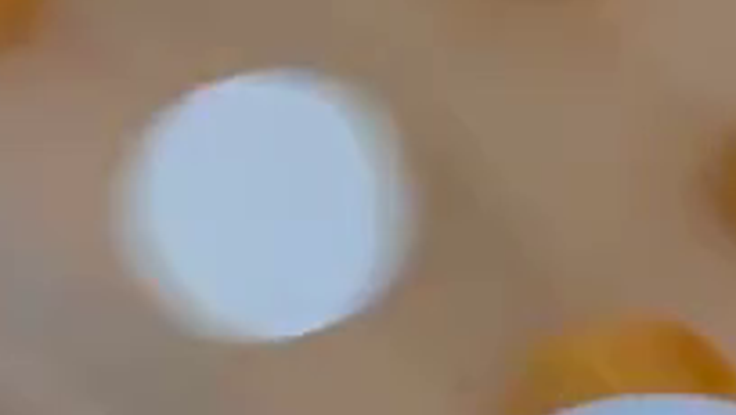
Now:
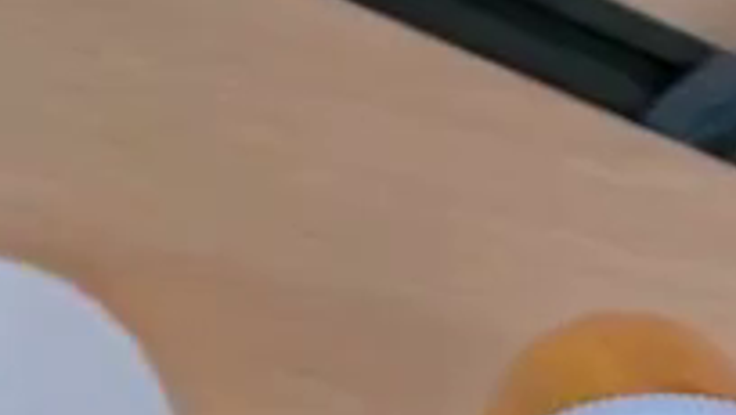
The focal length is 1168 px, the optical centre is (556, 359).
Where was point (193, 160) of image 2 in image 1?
out of view
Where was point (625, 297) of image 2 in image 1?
out of view
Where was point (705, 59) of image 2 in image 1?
out of view
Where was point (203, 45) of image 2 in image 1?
out of view
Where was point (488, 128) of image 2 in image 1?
out of view
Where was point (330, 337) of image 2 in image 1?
out of view
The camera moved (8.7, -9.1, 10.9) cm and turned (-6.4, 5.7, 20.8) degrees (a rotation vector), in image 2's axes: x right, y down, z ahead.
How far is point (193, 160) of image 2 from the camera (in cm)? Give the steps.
Match in image 1: out of view, so can't triangulate
Depth: about 18.0 cm
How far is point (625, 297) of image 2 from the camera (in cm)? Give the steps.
Match in image 1: out of view, so can't triangulate
Depth: about 20.7 cm
